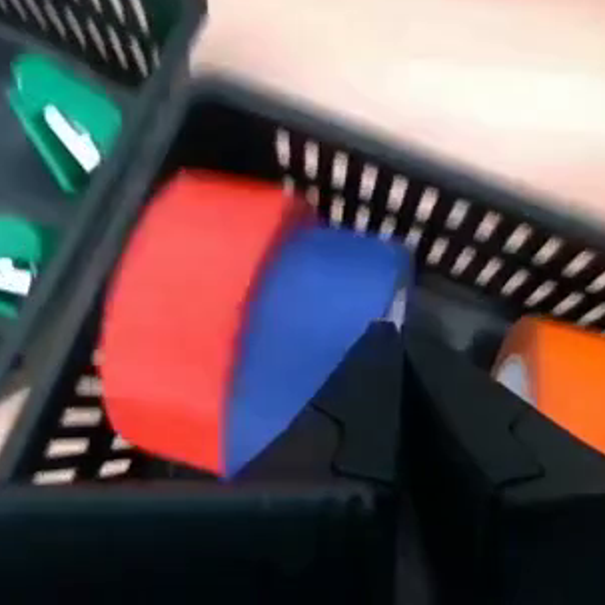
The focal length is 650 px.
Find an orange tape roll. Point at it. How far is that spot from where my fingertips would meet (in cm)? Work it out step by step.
Where the fingertips would meet: pixel (404, 355), depth ≈ 10.9 cm
Orange tape roll: pixel (218, 216), depth ≈ 12.5 cm
Forward = object depth - fingertip depth = 12.5 - 10.9 = 1.6 cm
Right of the fingertips ≈ -3.4 cm
Down from the fingertips ≈ -2.4 cm
Straight-line distance = √(forward² + right² + down²) = √(1.6² + (-3.4)² + (-2.4)²) = 4.5 cm
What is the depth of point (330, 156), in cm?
13.1
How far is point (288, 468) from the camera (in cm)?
6.1
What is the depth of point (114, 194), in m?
0.129
